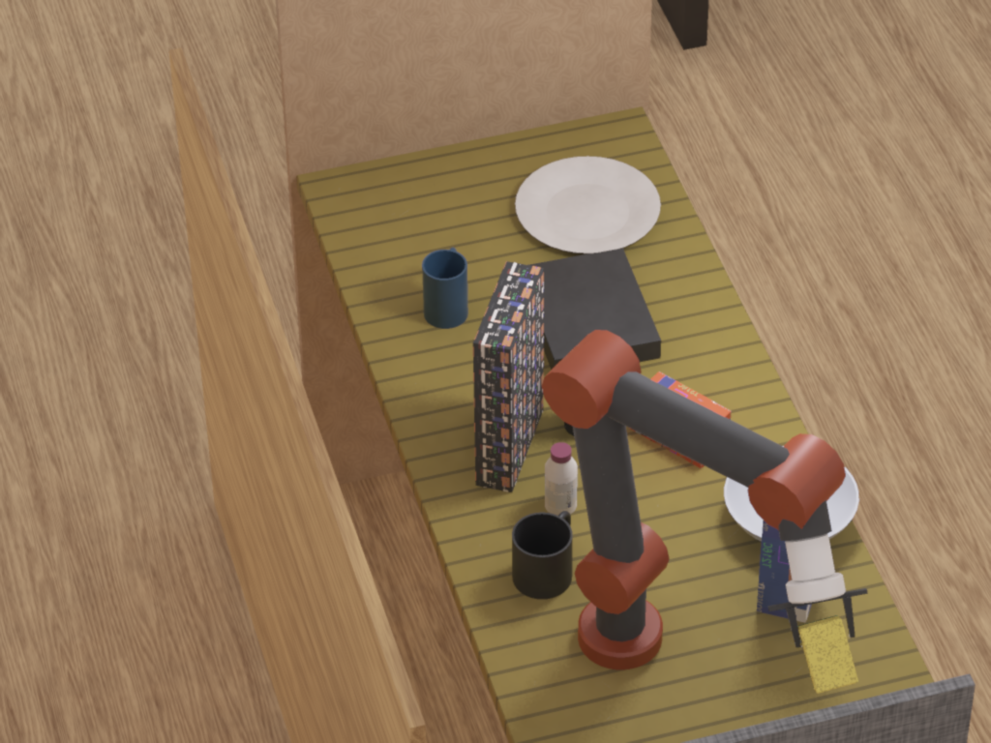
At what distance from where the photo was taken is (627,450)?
437.2 cm

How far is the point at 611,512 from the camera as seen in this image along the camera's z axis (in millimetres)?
4409

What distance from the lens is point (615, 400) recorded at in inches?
168.46

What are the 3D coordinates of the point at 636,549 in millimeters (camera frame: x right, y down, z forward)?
(190, 239, 4464)

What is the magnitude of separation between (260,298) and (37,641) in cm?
114.2

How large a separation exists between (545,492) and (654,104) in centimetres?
195.1

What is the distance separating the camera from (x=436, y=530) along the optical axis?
15.660 ft

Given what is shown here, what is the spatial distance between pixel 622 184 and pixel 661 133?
4.094 ft

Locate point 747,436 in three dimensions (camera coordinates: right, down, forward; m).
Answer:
(0.327, 0.085, 4.296)

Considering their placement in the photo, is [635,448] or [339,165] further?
[339,165]

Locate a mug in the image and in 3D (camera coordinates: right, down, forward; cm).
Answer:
(445,288), at (-7.5, -12.5, 501.2)

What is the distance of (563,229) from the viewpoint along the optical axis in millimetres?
5224

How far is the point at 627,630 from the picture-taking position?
179.51 inches

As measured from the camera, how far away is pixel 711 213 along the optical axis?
250.15 inches

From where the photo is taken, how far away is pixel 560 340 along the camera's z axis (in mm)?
4994

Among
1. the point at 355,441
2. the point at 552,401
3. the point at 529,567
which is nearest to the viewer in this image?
the point at 552,401

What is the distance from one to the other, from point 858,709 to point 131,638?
5.342 feet

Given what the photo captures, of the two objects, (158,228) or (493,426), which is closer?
(493,426)
